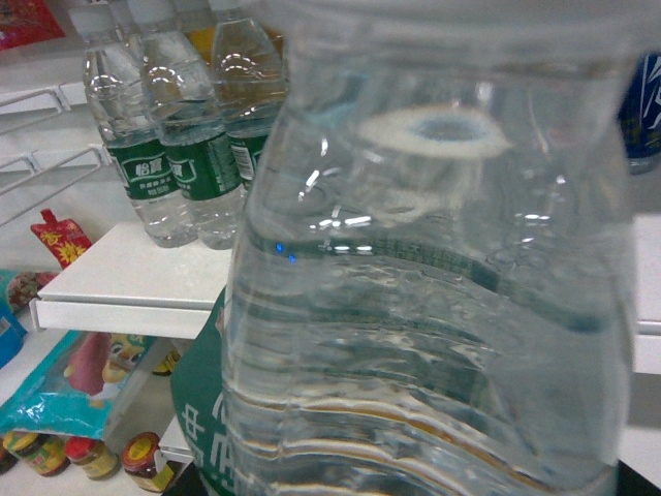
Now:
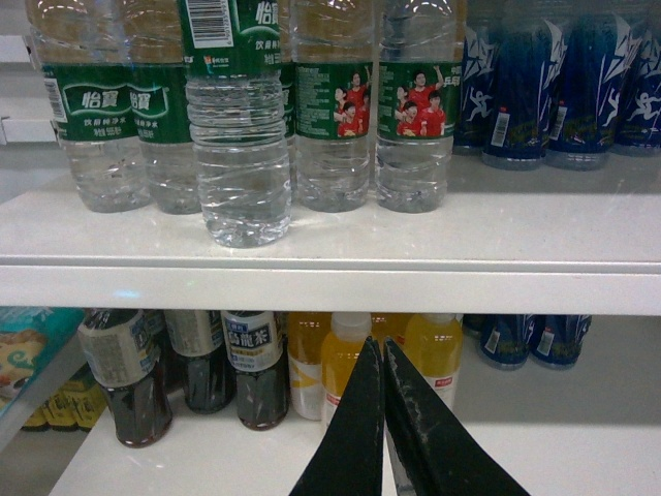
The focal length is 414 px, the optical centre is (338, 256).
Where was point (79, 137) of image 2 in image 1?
[139, 197]
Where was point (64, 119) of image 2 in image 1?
[126, 184]
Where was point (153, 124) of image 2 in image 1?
[187, 186]
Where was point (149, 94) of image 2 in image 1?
[180, 165]
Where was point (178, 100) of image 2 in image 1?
[202, 166]
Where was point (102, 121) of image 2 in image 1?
[153, 183]
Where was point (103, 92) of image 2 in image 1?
[150, 162]
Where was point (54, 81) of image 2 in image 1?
[114, 158]
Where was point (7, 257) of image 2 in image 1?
[100, 296]
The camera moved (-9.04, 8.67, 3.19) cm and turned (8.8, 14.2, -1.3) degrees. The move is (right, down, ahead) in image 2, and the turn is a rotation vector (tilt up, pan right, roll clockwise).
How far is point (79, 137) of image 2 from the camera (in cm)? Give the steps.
Same point in image 1: (139, 197)
Lens distortion: small
Without the rotation = (139, 197) rotated by (-8.8, -14.2, 1.3) degrees = (-3, 250)
Shift in y = 250 - 137 = 113 px
Pixels from centre = 250 - 256 = -6 px
Depth = (focal length × move down - pixels from centre × move ahead) / shift = (414 × 8.67 - (-6) × 3.19) / 113 = (3589.38 - (-19.14)) / 113 = 3608.52 / 113 = 31.9 cm
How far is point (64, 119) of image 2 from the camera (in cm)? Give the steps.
Same point in image 1: (126, 184)
Lens distortion: small
Without the rotation = (126, 184) rotated by (-8.8, -14.2, 1.3) degrees = (-19, 235)
Shift in y = 235 - 119 = 116 px
Pixels from centre = 235 - 256 = -21 px
Depth = (focal length × move down - pixels from centre × move ahead) / shift = (414 × 8.67 - (-21) × 3.19) / 116 = (3589.38 - (-66.99)) / 116 = 3656.37 / 116 = 31.5 cm
